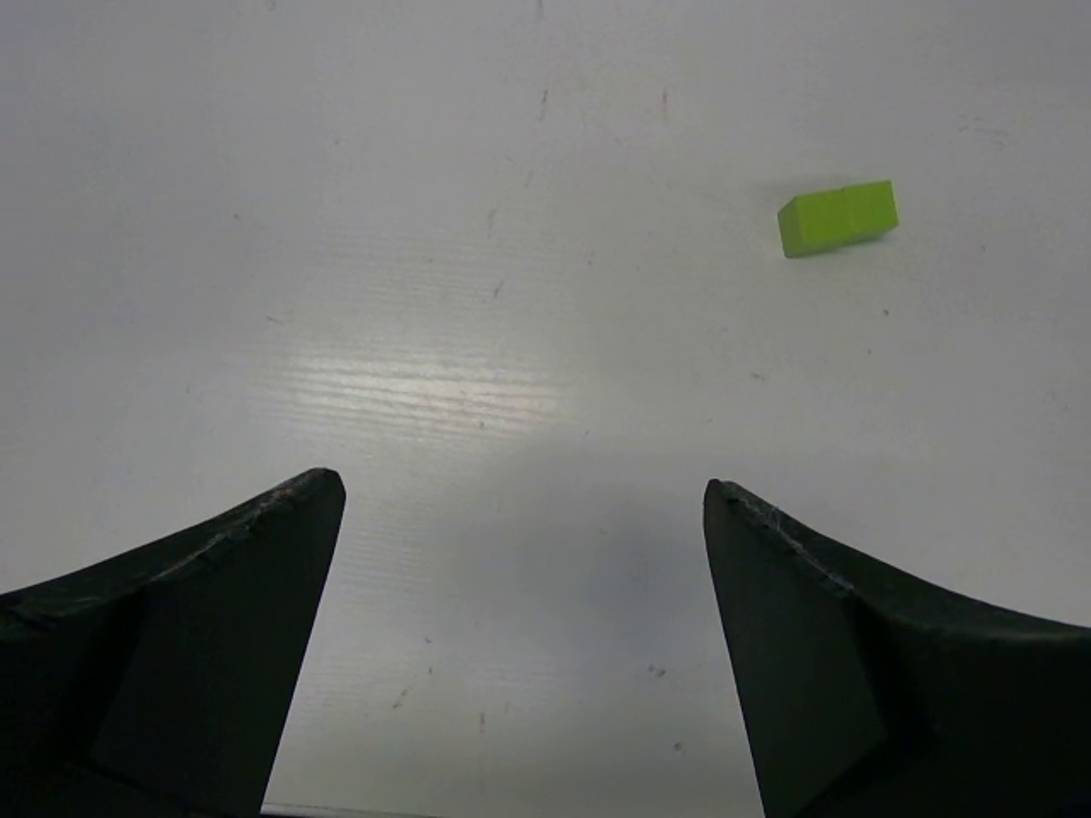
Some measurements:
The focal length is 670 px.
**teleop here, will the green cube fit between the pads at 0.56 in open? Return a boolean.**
false

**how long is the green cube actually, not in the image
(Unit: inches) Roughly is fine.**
around 2 in

